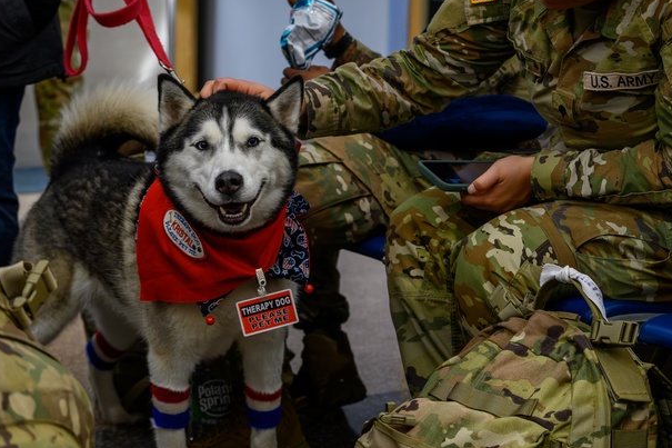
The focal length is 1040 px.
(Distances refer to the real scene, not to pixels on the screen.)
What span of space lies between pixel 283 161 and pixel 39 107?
2371mm

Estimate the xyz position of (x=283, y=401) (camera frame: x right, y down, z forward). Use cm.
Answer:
(-12, 42, 246)

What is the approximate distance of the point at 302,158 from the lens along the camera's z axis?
2.48 metres

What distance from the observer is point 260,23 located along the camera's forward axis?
7.58 m

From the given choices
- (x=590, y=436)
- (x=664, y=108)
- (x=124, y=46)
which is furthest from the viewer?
(x=124, y=46)

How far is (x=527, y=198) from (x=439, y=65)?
0.41 meters

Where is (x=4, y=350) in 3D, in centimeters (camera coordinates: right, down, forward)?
(-41, 16, 132)

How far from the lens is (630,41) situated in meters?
1.84

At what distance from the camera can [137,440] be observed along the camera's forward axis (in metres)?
2.60

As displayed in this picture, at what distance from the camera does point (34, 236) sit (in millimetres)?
2502

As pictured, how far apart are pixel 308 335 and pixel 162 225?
758 millimetres

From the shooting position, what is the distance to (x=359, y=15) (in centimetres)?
647

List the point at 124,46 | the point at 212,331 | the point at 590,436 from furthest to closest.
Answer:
1. the point at 124,46
2. the point at 212,331
3. the point at 590,436

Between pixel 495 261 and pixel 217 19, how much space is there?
6.70 m

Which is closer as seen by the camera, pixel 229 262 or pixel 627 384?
pixel 627 384

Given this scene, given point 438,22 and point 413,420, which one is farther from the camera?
point 438,22

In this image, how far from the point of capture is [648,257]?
180 cm

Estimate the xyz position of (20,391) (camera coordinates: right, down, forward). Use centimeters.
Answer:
(-38, 20, 129)

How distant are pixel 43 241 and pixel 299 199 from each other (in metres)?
0.62

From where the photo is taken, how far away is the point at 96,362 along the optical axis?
8.68ft

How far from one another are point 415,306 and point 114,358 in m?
0.90

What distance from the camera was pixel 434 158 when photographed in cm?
257

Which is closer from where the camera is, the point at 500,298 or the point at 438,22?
the point at 500,298
